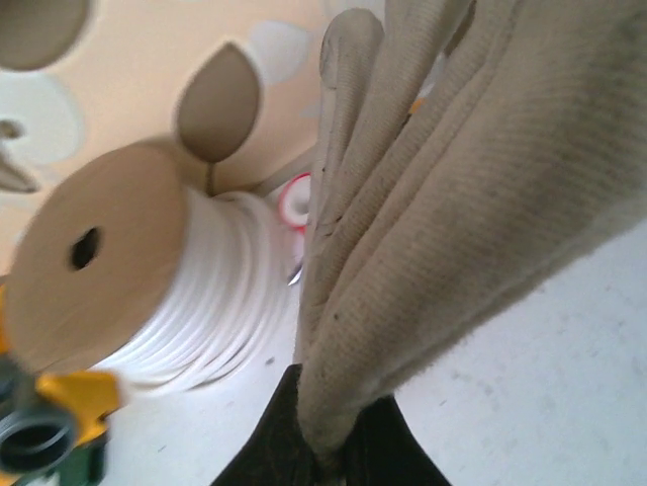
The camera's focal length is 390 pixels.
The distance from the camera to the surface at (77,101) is 29 cm.
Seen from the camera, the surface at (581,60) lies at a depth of 6 cm.
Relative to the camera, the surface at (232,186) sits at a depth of 40 cm.
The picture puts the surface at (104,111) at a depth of 30 cm.
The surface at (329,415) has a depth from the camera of 7 cm.
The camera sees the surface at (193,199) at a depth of 28 cm.
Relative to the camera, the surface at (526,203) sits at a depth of 6 cm.
